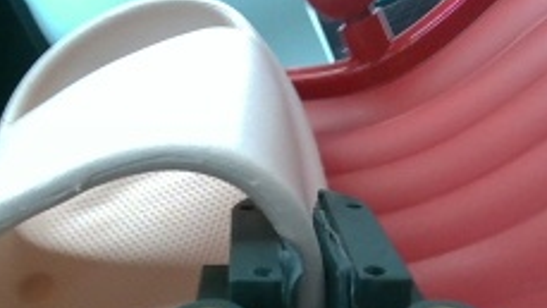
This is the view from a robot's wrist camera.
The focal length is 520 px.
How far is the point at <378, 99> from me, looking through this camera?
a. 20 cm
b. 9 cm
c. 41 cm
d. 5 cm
a.
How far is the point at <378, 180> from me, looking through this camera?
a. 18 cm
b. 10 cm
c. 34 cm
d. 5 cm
a.
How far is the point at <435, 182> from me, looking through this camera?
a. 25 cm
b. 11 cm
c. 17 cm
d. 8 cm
c.
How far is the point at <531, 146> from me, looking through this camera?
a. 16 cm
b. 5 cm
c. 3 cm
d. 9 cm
a.
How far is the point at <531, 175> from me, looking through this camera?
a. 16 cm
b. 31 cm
a.
